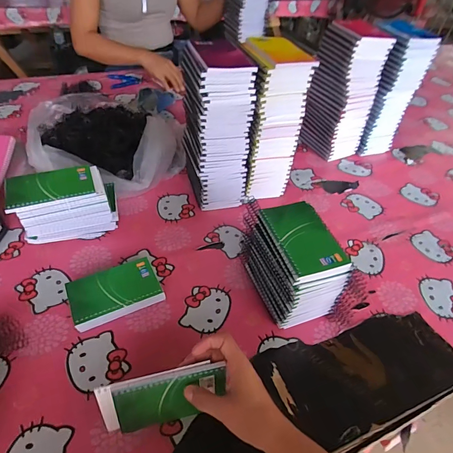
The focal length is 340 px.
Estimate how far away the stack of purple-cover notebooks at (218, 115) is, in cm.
65.0
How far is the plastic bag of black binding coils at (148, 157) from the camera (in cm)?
75.4
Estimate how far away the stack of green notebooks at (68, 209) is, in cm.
58.4
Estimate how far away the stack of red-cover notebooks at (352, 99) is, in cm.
80.1
